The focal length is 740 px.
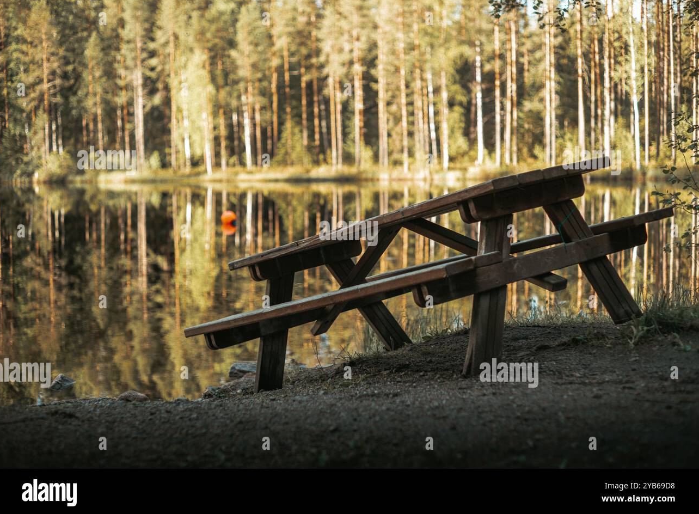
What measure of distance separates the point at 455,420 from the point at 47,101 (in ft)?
227

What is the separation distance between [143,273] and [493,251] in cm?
1544

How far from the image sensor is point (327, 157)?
243 feet

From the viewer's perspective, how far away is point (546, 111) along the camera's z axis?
159 ft

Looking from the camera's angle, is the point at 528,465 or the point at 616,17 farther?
the point at 616,17

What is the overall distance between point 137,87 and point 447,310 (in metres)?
62.4

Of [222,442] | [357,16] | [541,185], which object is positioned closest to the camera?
[222,442]

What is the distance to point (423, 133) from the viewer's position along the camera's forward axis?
67.7m

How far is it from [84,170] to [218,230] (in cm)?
4456

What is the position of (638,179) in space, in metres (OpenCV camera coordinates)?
(16.31, -4.34, 41.90)

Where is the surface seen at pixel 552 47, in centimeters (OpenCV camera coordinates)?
(1382, -1426, 5052)

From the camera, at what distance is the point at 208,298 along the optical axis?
1590 centimetres

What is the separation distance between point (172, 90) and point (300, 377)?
217 feet

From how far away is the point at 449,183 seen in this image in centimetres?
5051

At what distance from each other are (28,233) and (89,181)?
41391mm

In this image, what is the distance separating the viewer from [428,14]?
5788 centimetres

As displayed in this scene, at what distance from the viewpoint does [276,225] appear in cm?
2937

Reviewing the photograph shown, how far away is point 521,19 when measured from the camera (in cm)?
6852

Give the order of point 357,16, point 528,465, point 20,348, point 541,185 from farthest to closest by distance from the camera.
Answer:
1. point 357,16
2. point 20,348
3. point 541,185
4. point 528,465

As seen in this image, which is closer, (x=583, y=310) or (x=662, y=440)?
(x=662, y=440)

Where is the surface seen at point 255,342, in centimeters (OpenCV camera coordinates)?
(-158, 145, 1253)

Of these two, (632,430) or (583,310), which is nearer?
(632,430)

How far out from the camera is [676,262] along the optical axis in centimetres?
1696
